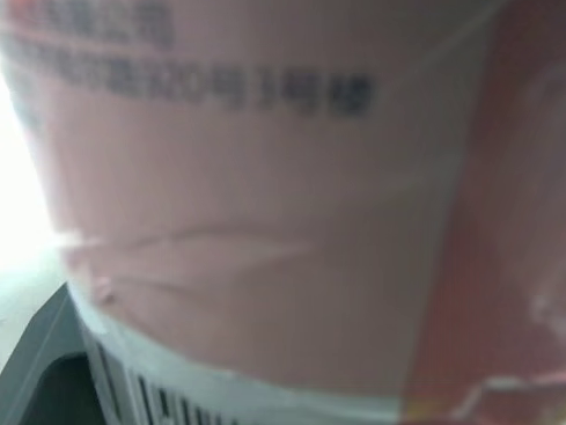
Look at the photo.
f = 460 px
What's the z-distance of the spot at pixel column 307, row 184 from the camera?
Answer: 3.6in
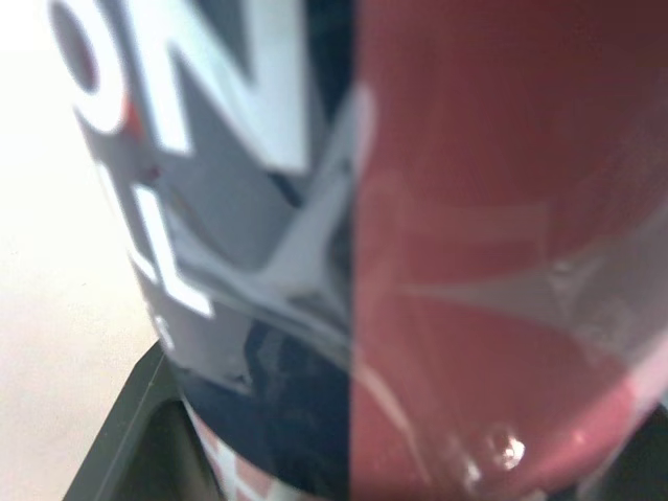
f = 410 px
What's the z-distance of the spot at pixel column 74, row 359 from the camera?
Answer: 5.1in
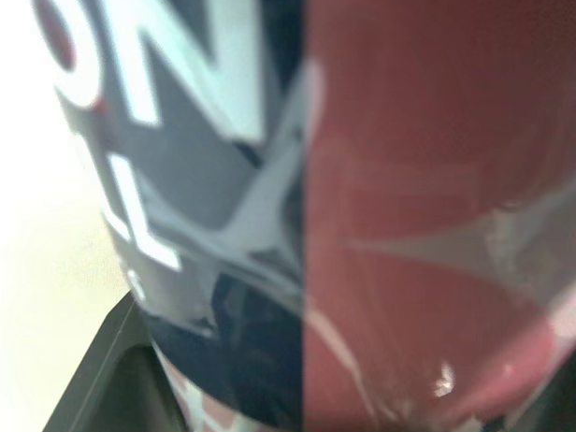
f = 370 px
What's the z-distance of the spot at pixel column 423, row 192 from the camera?
Answer: 1.7in
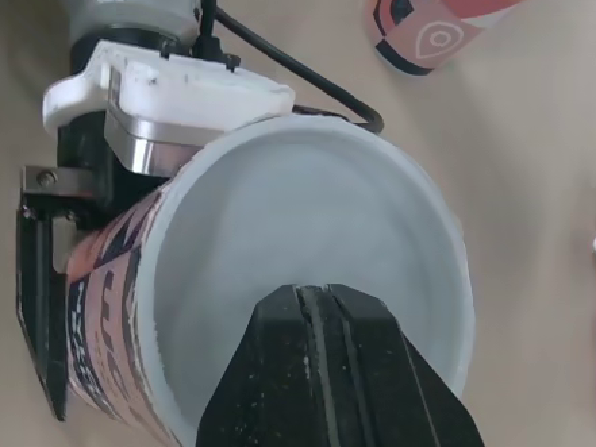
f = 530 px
What's the z-distance of the spot at pixel column 366, row 305 from the camera?
Answer: 3.2in
